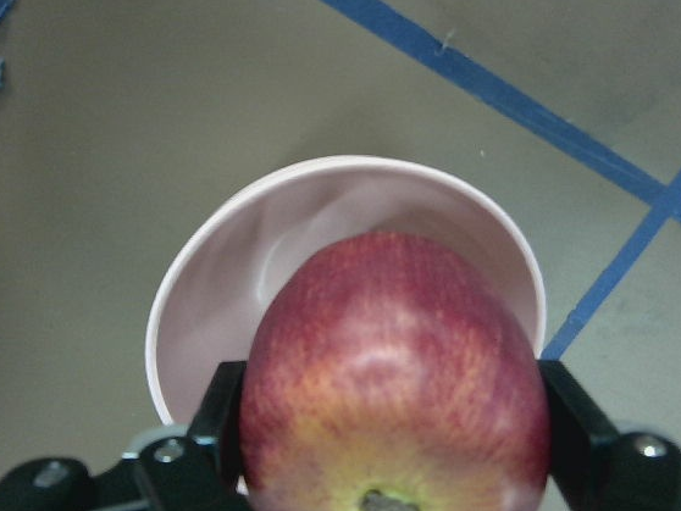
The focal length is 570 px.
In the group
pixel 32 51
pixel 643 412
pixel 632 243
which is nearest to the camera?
pixel 32 51

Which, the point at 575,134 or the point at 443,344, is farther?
the point at 575,134

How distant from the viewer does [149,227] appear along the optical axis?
0.664 ft

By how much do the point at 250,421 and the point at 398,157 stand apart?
11.9 cm

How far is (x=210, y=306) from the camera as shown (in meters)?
0.19

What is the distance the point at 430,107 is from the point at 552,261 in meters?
0.09

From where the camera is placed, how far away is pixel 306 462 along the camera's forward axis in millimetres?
110

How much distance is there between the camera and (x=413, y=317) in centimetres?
11.4

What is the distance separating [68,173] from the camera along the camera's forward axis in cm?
19.1

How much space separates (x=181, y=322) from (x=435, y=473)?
9.7 centimetres

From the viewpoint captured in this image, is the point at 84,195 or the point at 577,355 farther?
the point at 577,355

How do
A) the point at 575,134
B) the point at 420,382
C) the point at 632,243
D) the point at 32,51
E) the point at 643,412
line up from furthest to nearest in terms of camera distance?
the point at 643,412, the point at 632,243, the point at 575,134, the point at 32,51, the point at 420,382

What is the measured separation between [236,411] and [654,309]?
0.20 meters

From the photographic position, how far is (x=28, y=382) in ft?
0.72

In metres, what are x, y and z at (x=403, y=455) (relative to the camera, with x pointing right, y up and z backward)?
(0.012, -0.037, -0.107)

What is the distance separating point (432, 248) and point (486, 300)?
1.9 centimetres

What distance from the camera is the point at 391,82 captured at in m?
0.20

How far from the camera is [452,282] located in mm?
125

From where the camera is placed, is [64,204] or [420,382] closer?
[420,382]

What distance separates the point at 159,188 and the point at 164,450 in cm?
11.3

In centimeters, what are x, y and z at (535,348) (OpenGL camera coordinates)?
(6.5, -3.1, -19.2)

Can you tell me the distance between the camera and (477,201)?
16.4 cm

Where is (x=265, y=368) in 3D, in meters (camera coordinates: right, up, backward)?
(-0.016, -0.024, -0.120)
